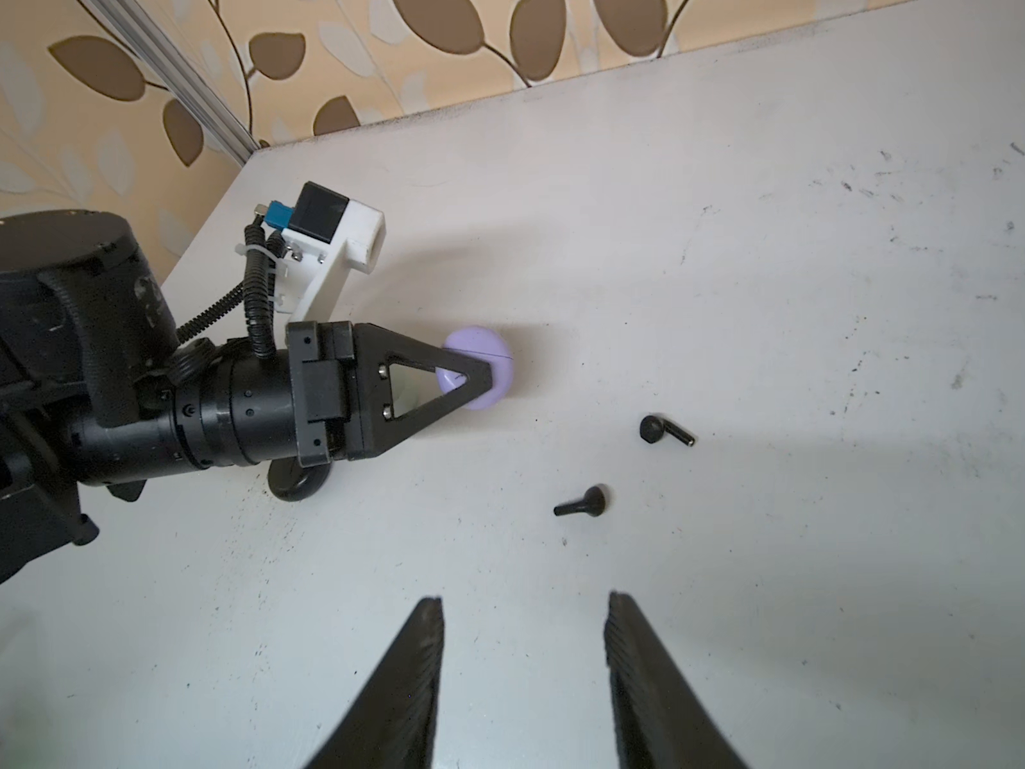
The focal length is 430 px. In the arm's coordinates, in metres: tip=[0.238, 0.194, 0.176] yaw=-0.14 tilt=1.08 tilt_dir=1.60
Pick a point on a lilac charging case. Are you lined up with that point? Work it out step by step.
Lilac charging case: at (501, 382)
Where the gripper would land if lowered vertically: (618, 652)
Error right in the picture ≈ -0.052 m
Error up in the picture ≈ 0.142 m
Picture right, in the arm's axes = (cos(yaw), sin(yaw)) = (cos(-0.14), sin(-0.14)) = (0.990, -0.140)
Picture up, in the arm's axes = (-sin(yaw), cos(yaw)) = (0.140, 0.990)
Move = error right × picture right + error up × picture up = -0.052 × (0.990, -0.140) + 0.142 × (0.140, 0.990) = (-0.032, 0.148) m
Target = tip + move = (0.238, 0.194) + (-0.032, 0.148) = (0.206, 0.342) m
Distance to move = √((-0.032)² + 0.148²) = 0.151 m
Lined up (within 0.02 m)? 0.151 ≥ 0.02, so no
